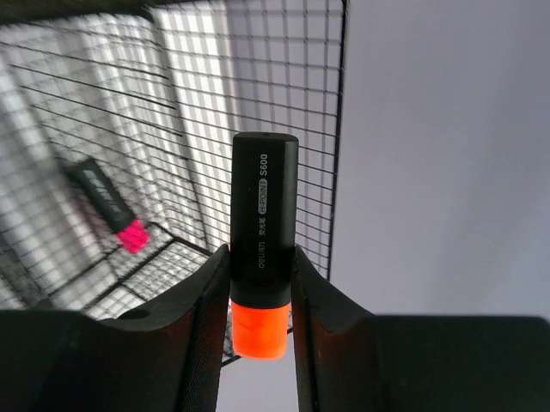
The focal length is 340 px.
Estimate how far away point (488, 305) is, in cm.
41.8
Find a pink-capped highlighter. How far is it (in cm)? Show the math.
Pixel: (106, 206)
Opposite edges: (99, 212), (120, 196)
Apparent span = sqrt((120 - 99)^2 + (212 - 196)^2) = 26 px
Physical span: about 2.2 cm
Depth = focal length * physical span / apparent span = 340 * 2.2 / 26 = 28.8 cm
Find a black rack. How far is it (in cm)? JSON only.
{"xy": [318, 103], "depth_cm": 40.1}
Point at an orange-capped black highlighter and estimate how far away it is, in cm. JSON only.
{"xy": [262, 215], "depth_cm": 12.9}
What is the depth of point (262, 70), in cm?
41.0
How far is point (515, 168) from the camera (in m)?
0.320
